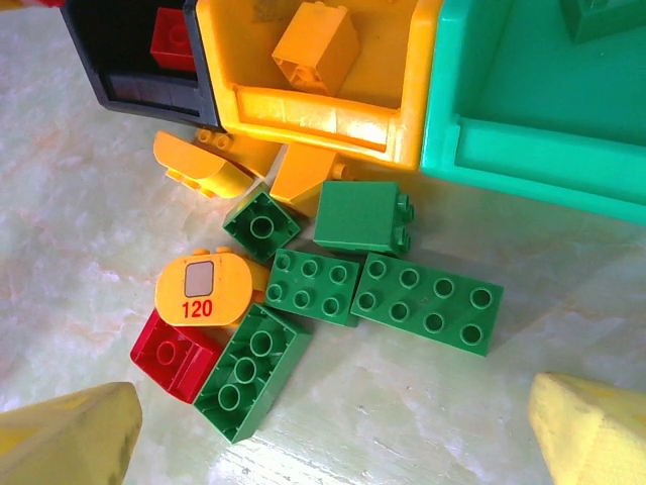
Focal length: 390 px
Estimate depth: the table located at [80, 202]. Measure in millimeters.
313 millimeters

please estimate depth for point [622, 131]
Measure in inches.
7.2 inches

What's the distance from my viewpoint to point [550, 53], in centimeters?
20.2 centimeters

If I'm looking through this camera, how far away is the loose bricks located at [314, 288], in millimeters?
199 millimeters

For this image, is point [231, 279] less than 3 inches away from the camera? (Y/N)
N

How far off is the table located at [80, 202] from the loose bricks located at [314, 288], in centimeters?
22.9 centimeters

